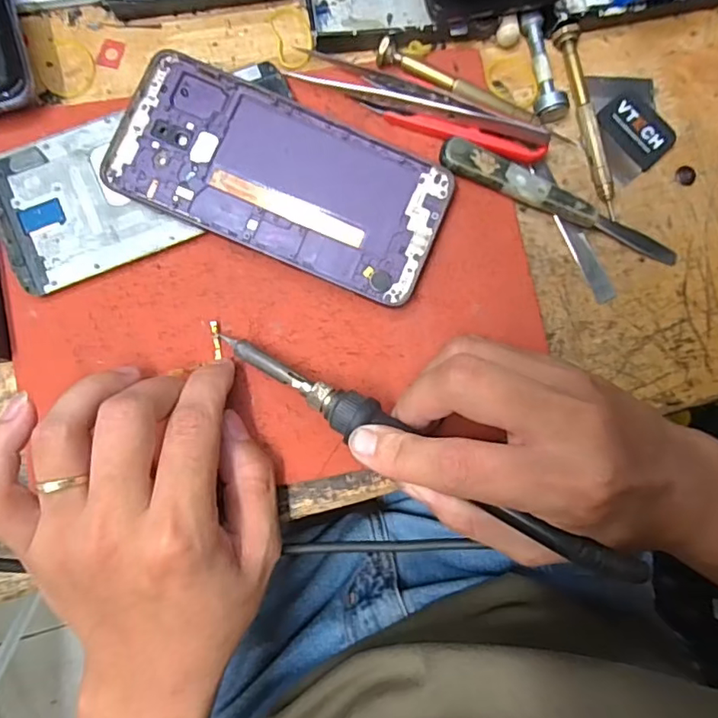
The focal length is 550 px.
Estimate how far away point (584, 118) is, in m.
0.283
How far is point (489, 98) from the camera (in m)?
0.274
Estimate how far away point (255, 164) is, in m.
0.261
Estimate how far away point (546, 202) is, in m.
0.276
